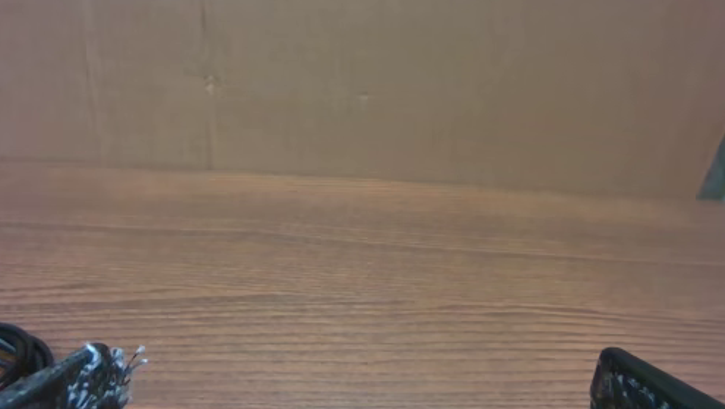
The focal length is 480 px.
Operator: Given point column 154, row 345 and point column 645, row 229, return the one closer to the camera. Tell me briefly.
Robot: Point column 154, row 345, I think.
Operator: distance from camera to point column 95, row 211? Roughly is fine. Tell me briefly.
Robot: Depth: 0.51 meters.
Operator: Do you think point column 180, row 182 or point column 462, row 292 is closer to the camera? Tell me briefly.
Robot: Should be point column 462, row 292.
Operator: distance camera point column 574, row 230
Roughly is fine. Tell me briefly.
Robot: About 0.55 meters.
Operator: Tell me the distance from the camera to point column 470, row 16. Roughly is fine. Answer in a sentence.
Robot: Its depth is about 0.55 meters.
